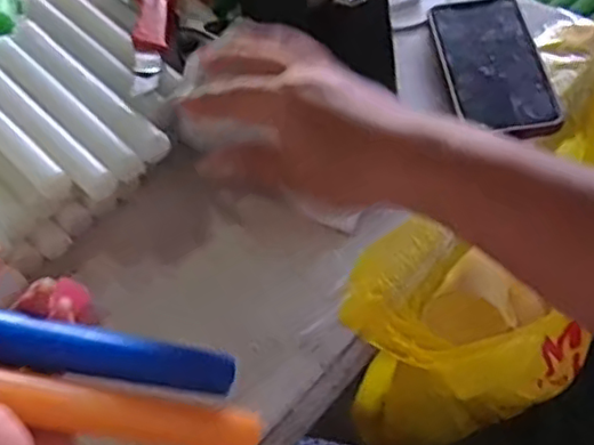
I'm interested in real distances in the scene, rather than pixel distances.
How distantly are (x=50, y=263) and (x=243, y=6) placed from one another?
0.29 m

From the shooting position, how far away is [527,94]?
537 millimetres

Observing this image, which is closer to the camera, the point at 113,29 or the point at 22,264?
the point at 22,264

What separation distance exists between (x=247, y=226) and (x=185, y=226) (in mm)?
47

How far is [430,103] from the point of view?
1.837 ft

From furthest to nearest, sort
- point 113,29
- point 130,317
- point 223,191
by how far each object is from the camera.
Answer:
point 113,29
point 223,191
point 130,317

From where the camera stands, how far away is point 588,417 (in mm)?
928

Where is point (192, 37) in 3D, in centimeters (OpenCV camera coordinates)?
(-8.3, -14.9, 60.1)

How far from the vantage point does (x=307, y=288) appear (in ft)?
1.52

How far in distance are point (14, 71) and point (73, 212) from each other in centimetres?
12.9

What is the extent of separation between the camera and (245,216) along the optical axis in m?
0.51

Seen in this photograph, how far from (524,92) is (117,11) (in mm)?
348

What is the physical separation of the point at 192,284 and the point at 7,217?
13.3 cm

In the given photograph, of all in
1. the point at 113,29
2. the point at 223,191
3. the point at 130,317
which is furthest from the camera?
the point at 113,29

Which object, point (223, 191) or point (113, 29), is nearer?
point (223, 191)

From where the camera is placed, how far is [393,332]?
0.46 metres

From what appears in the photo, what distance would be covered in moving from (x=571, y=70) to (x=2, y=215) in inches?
17.64

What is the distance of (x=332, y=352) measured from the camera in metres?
0.43

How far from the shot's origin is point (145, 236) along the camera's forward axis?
1.685 feet

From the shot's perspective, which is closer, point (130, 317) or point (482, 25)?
point (130, 317)

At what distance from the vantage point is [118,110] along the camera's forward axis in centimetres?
52.1

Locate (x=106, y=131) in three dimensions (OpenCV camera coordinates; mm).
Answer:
(-131, -60, 508)

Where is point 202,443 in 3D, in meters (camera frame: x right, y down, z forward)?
(-0.046, 0.110, 0.332)
